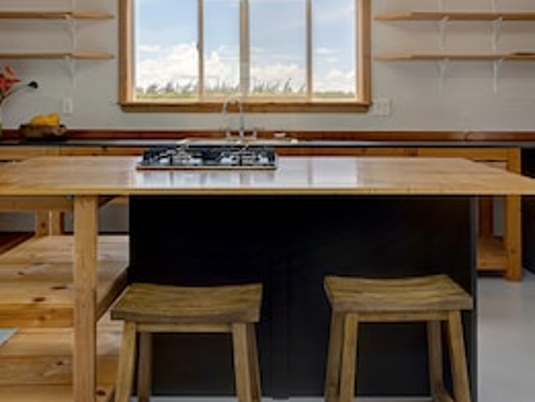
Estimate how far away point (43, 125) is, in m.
5.36
